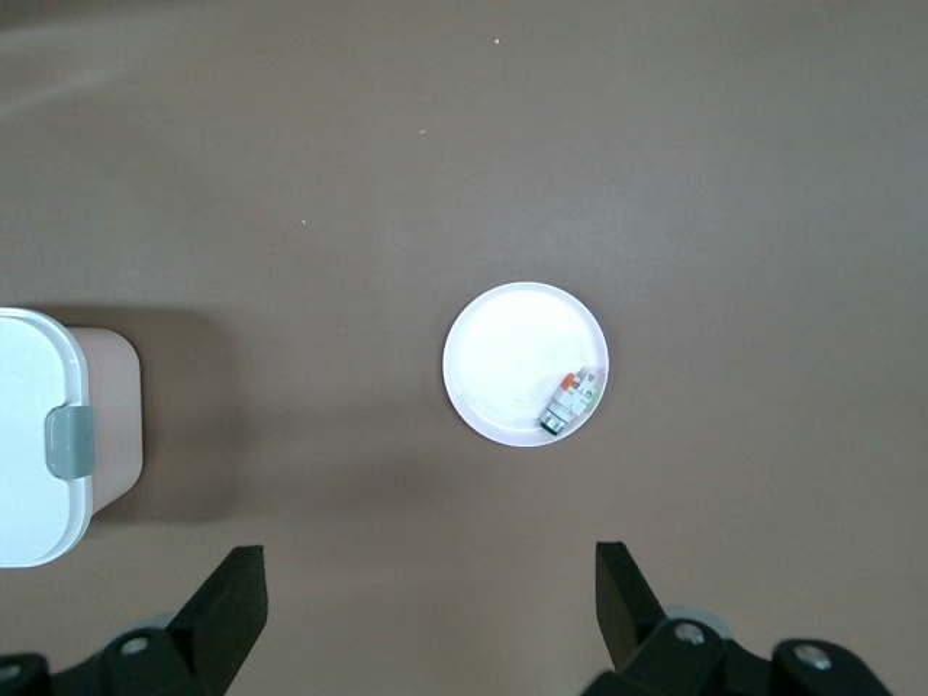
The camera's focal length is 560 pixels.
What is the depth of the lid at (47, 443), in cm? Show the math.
Real size ≈ 22.5 cm
Edge pixels: (47, 316), (47, 561)
Size in pixels = 561 − 316 = 245 px
Distance from the camera = focal length × real size ÷ size in pixels = 560 × 22.5 ÷ 245 = 51.4 cm
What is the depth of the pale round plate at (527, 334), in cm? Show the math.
Real size ≈ 18.3 cm
Edge pixels: (444, 364), (608, 364)
Size in pixels = 608 − 444 = 164 px
Distance from the camera = focal length × real size ÷ size in pixels = 560 × 18.3 ÷ 164 = 62.5 cm
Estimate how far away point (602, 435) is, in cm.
64.7
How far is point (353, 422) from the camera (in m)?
0.65
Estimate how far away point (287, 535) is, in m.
0.66
